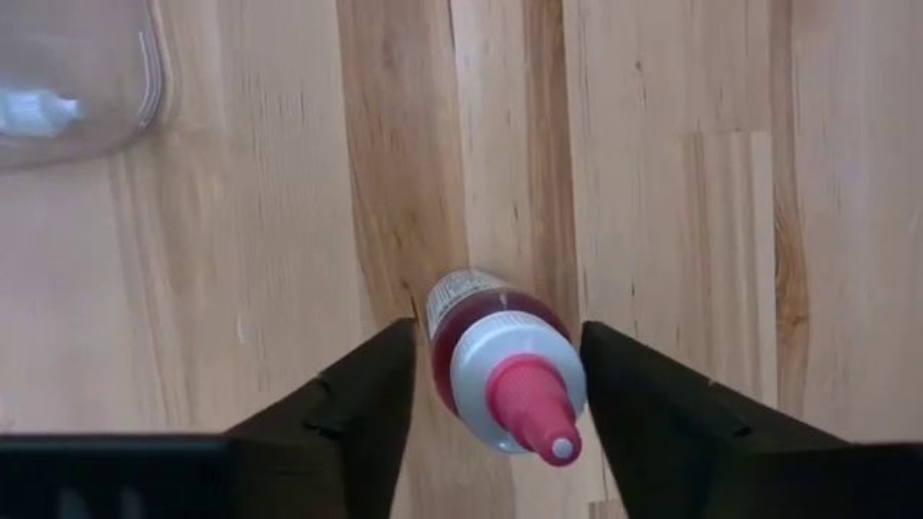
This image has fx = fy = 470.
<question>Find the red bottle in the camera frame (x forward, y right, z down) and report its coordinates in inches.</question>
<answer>(3.5, 0.3, 0.8)</answer>
